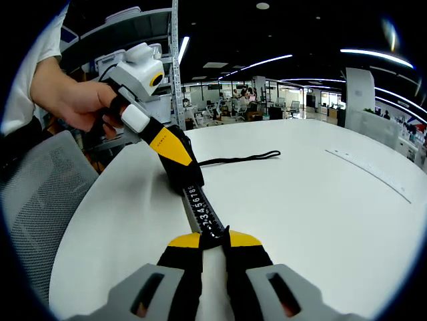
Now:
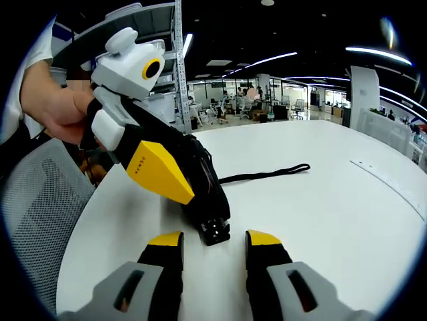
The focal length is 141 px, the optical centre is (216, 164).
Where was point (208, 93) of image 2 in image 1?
[204, 95]
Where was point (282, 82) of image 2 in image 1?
[278, 84]
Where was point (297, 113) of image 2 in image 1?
[293, 114]
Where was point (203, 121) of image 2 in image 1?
[199, 122]
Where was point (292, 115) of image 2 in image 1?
[287, 116]
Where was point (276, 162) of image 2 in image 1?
[251, 151]
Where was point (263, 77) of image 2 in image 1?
[259, 79]
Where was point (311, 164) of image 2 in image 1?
[284, 152]
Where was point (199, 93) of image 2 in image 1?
[196, 95]
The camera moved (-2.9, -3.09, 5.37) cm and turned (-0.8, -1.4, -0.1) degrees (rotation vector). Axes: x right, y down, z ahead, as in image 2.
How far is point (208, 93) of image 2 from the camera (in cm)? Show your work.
Match in image 1: (204, 95)
Lens distortion: too large to triangulate
Depth ≈ 530.5 cm
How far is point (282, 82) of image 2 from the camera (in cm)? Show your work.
Match in image 1: (278, 84)
Lens distortion: too large to triangulate
Depth ≈ 498.8 cm
